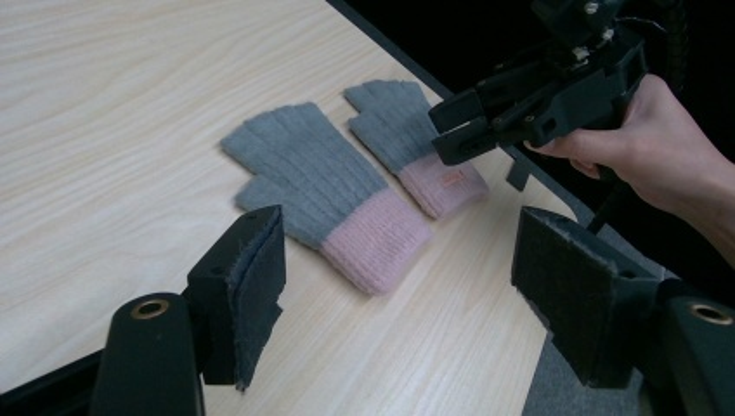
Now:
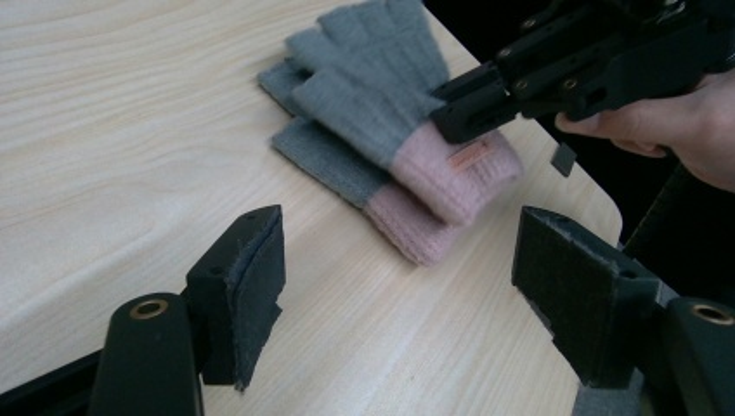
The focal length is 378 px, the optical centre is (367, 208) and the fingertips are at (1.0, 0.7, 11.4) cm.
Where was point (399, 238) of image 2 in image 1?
[351, 274]
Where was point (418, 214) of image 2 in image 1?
[367, 250]
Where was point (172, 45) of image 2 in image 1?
[145, 125]
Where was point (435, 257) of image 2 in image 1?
[383, 288]
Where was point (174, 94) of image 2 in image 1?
[148, 169]
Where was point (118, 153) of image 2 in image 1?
[104, 229]
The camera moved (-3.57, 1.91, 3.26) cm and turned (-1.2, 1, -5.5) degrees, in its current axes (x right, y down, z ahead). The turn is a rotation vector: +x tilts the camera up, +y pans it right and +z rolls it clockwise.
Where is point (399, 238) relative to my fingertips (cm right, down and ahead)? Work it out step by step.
Same point in image 1: (351, 274)
Lens distortion: small
Corrected for the turn = (351, 274) rotated by (1.2, -1, 5.5) degrees = (339, 264)
Shift in x = 339 - 399 = -60 px
Pixels from centre = 339 - 367 = -28 px
Depth = (focal length * move right - pixels from centre * move ahead) / shift = (378 * (-3.57) - (-28) * 3.26) / (-60) = (-1349.46 - (-91.28)) / (-60) = -1258.18 / (-60) = 21.0 cm
Right of the camera = (x - centre x) * depth / focal length = (399 - 367) * 21.0 / 378 = 1.8 cm
Down from the camera = (y - centre y) * depth / focal length = (238 - 208) * 21.0 / 378 = 1.7 cm
Offset = (right, down, depth) - fingertips = (1.8, 1.7, 21.0) - (1.0, 0.7, 11.4) = (0.8, 1.0, 9.6) cm
Between the fingers? no
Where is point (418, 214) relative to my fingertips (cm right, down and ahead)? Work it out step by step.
Same point in image 1: (367, 250)
Lens distortion: small
Corrected for the turn = (367, 250) rotated by (1.2, -1, 5.5) degrees = (357, 242)
Shift in x = 357 - 418 = -61 px
Pixels from centre = 357 - 367 = -10 px
Depth = (focal length * move right - pixels from centre * move ahead) / shift = (378 * (-3.57) - (-10) * 3.26) / (-61) = (-1349.46 - (-32.6)) / (-61) = -1316.86 / (-61) = 21.6 cm
Right of the camera = (x - centre x) * depth / focal length = (418 - 367) * 21.6 / 378 = 2.9 cm
Down from the camera = (y - centre y) * depth / focal length = (214 - 208) * 21.6 / 378 = 0.3 cm
Offset = (right, down, depth) - fingertips = (2.9, 0.3, 21.6) - (1.0, 0.7, 11.4) = (1.9, -0.4, 10.2) cm
Between the fingers? no
